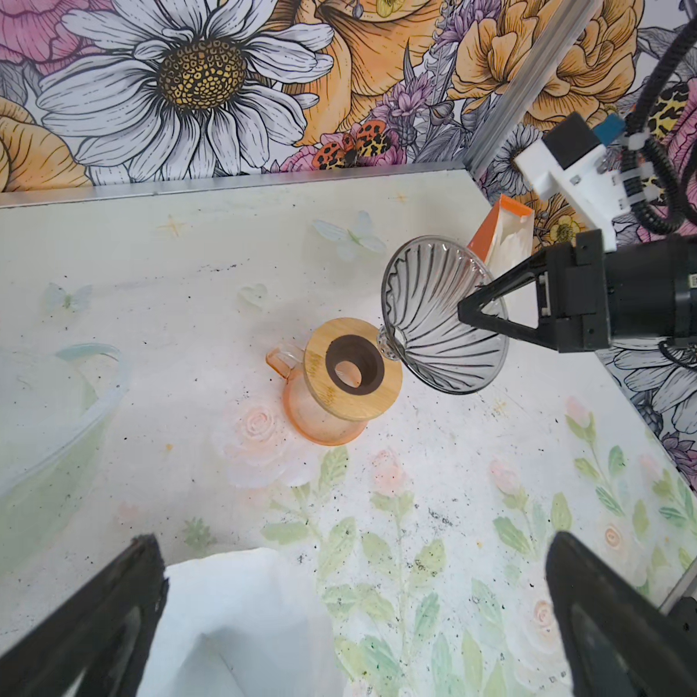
* **remaining stroke from fingertips to the white paper coffee filter near (236, 622):** 7.7 cm
* **sideways alignment to the white paper coffee filter near (236, 622):** left: 7.1 cm
* **the white paper coffee filter near (236, 622) vertical displacement from TCP boresight, wrist camera:** down: 16.0 cm
